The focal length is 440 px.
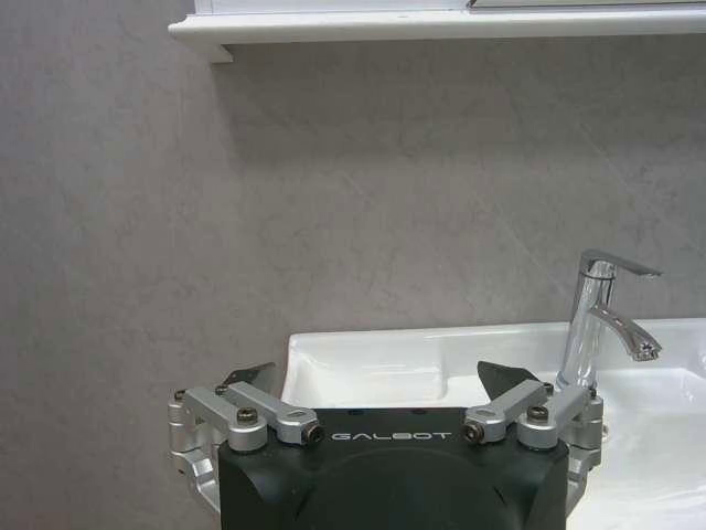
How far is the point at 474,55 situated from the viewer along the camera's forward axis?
53.0 cm

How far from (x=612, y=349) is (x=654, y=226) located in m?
0.182

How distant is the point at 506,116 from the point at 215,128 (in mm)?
374

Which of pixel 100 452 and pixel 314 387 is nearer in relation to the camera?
pixel 314 387

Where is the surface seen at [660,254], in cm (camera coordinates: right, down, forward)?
(43.6, -2.5, 60.9)

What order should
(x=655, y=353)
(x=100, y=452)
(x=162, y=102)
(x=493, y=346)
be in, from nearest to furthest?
(x=655, y=353)
(x=162, y=102)
(x=493, y=346)
(x=100, y=452)

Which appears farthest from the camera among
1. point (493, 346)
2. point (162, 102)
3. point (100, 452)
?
point (100, 452)

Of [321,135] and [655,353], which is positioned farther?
[321,135]

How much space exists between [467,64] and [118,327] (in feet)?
1.947

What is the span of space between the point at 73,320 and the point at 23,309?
0.069 m

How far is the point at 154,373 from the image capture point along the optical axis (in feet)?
2.090

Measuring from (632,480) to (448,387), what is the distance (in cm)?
25.0

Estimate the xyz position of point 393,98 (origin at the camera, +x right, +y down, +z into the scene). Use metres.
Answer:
(0.049, -0.218, 0.541)

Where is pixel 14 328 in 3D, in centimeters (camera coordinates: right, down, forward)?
(-48.8, 8.1, 61.2)

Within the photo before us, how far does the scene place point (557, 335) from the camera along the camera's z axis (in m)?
0.612

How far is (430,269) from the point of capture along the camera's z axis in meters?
0.604

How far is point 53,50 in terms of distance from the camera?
0.521 meters

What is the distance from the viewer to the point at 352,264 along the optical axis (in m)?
0.599

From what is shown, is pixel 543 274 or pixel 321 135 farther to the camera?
pixel 543 274

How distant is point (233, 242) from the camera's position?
0.587 m

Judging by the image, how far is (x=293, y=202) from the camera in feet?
1.885

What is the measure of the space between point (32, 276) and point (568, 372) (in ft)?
2.450

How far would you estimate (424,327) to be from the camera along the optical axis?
0.627m
